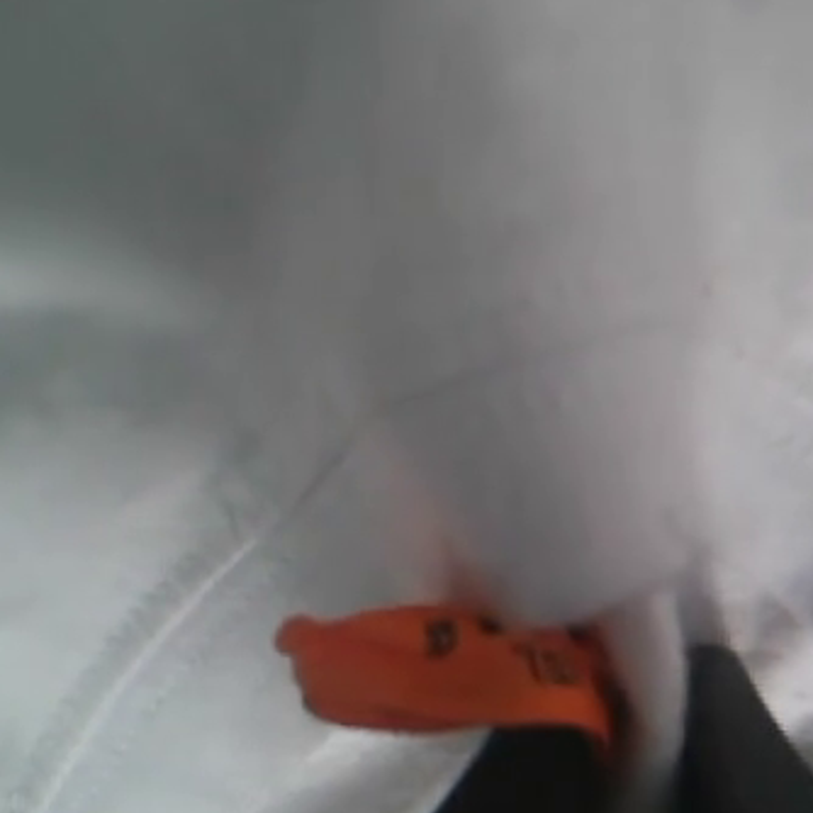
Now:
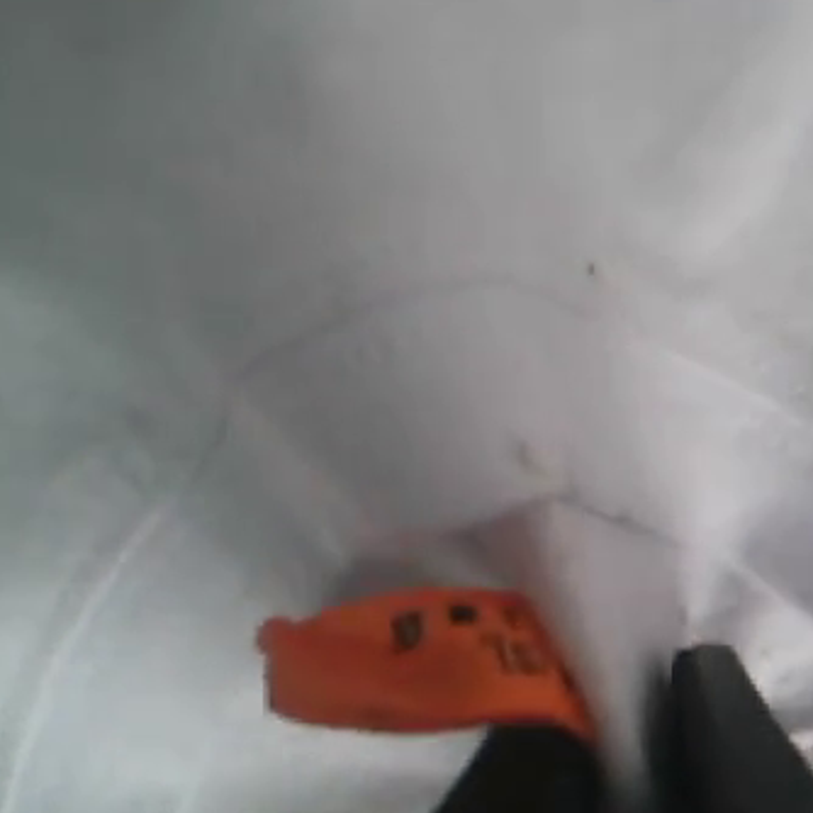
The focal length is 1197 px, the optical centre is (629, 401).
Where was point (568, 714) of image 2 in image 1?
on the gripper
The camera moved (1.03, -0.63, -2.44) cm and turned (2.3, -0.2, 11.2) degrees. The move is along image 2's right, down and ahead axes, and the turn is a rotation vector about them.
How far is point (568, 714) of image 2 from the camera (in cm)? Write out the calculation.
Match in image 1: it moves with the camera, so can't triangulate
Depth ≈ 9.8 cm
